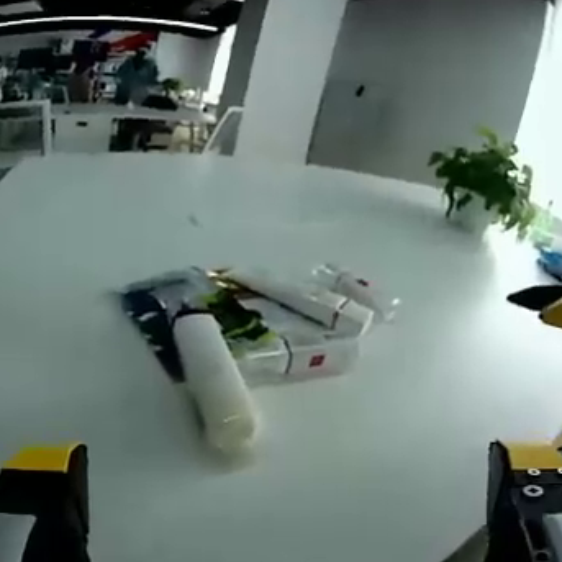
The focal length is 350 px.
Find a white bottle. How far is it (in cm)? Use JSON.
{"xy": [212, 380], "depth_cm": 24.9}
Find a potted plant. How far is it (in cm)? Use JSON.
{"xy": [489, 179], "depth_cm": 89.6}
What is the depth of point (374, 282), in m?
0.530
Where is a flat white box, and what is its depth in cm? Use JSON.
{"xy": [307, 351], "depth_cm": 32.0}
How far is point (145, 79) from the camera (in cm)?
325.6
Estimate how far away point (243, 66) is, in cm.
250.8
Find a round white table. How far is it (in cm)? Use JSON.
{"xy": [2, 389], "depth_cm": 21.3}
